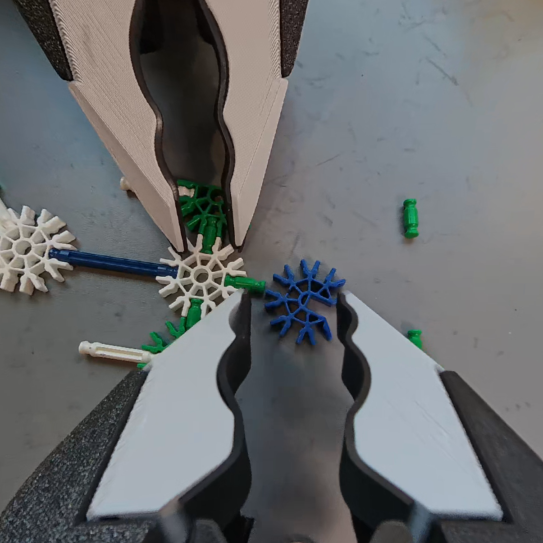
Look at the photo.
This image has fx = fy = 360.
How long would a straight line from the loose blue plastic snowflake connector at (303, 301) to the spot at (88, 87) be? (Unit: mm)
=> 105 mm.
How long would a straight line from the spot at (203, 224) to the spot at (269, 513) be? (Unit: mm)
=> 127 mm.
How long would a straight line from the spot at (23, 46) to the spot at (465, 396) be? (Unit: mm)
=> 248 mm.
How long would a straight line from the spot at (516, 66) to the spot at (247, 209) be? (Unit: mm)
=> 166 mm.
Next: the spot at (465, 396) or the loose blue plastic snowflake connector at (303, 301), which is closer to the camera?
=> The spot at (465, 396).
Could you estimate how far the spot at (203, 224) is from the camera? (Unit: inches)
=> 6.7 in.
